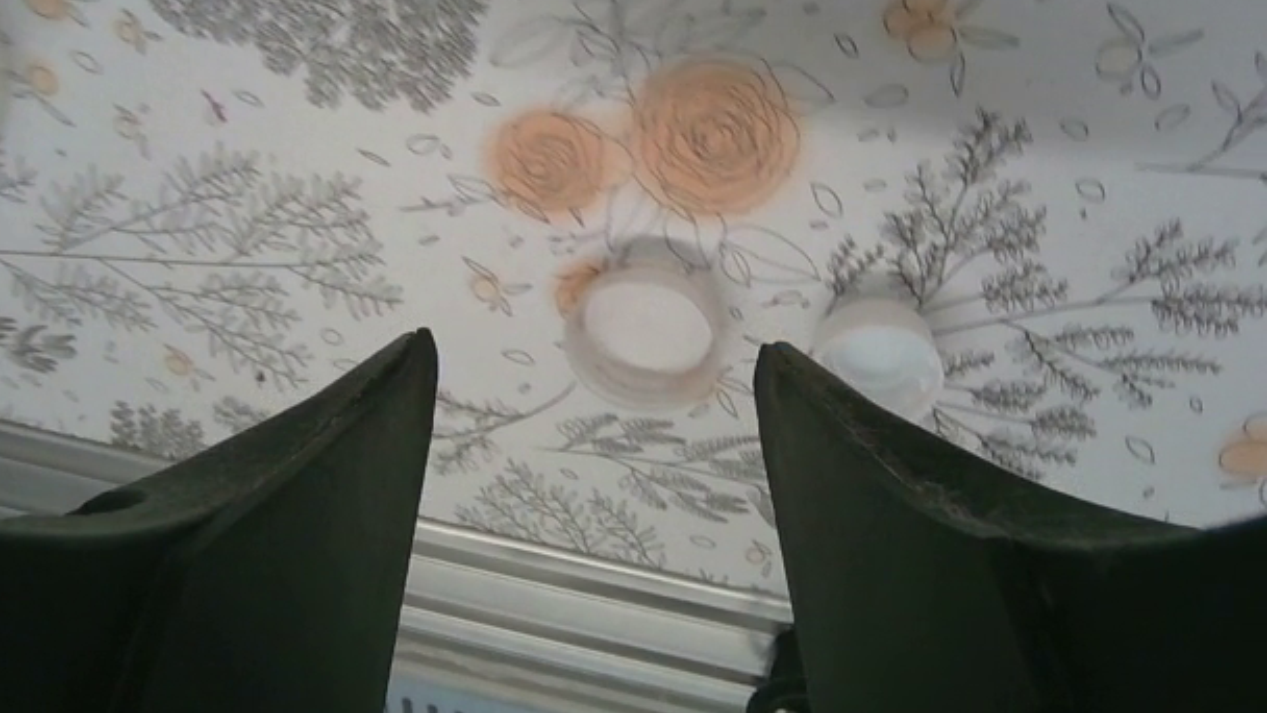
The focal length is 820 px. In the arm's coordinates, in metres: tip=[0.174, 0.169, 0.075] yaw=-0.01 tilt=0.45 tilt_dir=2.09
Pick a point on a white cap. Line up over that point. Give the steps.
White cap: pixel (647, 324)
Going straight down, the gripper lands at: (659, 206)
Gap right in the picture ≈ -0.001 m
Gap up in the picture ≈ -0.029 m
Picture right, in the arm's axes = (cos(yaw), sin(yaw)) = (cos(-0.01), sin(-0.01)) = (1.000, -0.010)
Picture up, in the arm's axes = (-sin(yaw), cos(yaw)) = (0.010, 1.000)
Move = gap right × picture right + gap up × picture up = -0.001 × (1.000, -0.010) + (-0.029) × (0.010, 1.000) = (-0.001, -0.029) m
Goal = tip + move = (0.174, 0.169) + (-0.001, -0.029) = (0.173, 0.140) m
Distance to move = √((-0.001)² + (-0.029)²) = 0.029 m
Already lined up (within 0.02 m)? 0.029 ≥ 0.02, so no
